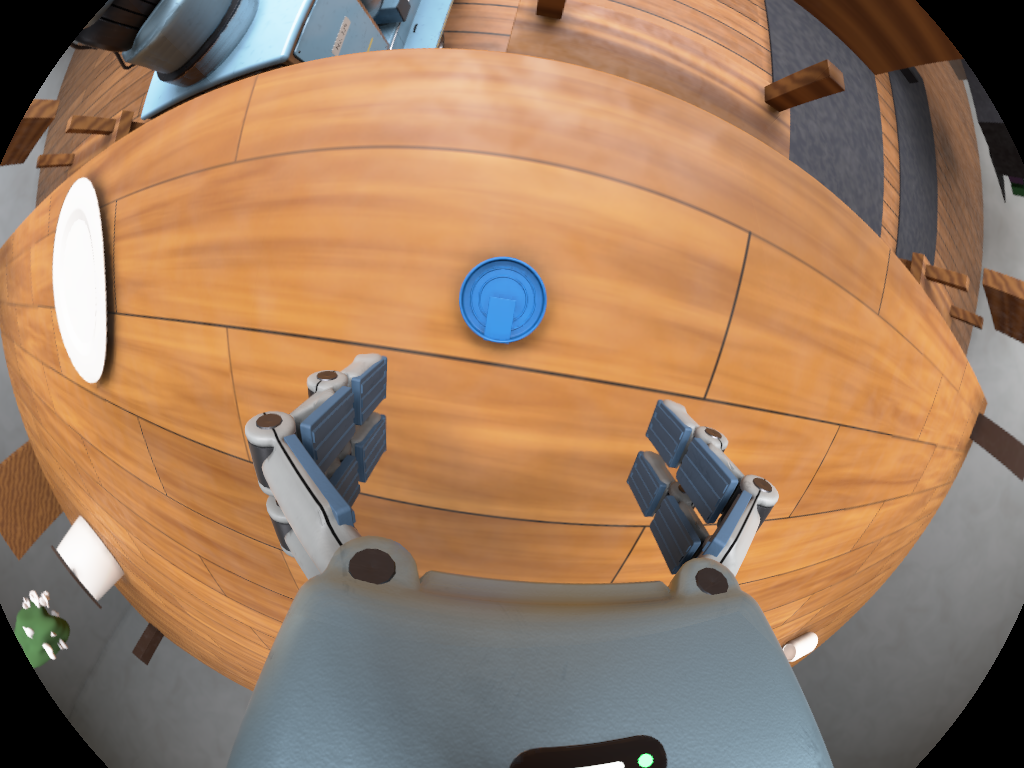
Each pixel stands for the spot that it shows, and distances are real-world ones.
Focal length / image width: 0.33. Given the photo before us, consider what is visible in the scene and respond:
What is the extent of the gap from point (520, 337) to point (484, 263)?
0.043m

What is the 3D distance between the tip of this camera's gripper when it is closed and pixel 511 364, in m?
0.057

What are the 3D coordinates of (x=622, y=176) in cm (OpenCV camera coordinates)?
(6.1, -11.5, 15.4)

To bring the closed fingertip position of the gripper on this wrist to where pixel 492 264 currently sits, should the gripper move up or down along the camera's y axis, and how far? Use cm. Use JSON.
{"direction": "up", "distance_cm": 8.1}

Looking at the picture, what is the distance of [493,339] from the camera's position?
177mm

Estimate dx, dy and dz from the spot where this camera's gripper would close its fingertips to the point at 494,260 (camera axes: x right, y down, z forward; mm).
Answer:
(-12, -81, 14)

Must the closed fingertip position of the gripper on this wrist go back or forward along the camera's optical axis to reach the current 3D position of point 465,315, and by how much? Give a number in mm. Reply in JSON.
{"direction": "forward", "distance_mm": 25}

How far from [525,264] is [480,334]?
0.044 meters

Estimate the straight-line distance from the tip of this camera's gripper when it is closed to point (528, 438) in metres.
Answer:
0.070

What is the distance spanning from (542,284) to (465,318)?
4.4cm

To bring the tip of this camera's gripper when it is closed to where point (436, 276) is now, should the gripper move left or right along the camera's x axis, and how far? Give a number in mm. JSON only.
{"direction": "left", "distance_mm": 45}

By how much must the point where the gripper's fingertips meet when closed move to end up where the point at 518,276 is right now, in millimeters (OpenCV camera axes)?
(0, -75, 20)

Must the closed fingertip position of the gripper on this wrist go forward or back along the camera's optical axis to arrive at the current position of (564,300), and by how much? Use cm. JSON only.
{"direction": "forward", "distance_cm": 3.4}

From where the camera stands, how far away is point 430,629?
3.6 cm

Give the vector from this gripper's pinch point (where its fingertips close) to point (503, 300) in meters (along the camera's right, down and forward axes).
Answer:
(-0.007, -0.062, 0.023)

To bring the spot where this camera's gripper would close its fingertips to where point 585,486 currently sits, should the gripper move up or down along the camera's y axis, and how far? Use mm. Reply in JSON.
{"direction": "down", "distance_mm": 55}

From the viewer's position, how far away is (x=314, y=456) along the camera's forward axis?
0.081m

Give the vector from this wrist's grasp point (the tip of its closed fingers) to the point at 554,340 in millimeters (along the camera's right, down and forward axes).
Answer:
(21, -44, 43)

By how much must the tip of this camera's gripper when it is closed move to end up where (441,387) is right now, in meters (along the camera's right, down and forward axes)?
(-0.046, -0.017, 0.053)

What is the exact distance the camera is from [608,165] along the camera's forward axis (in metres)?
0.152
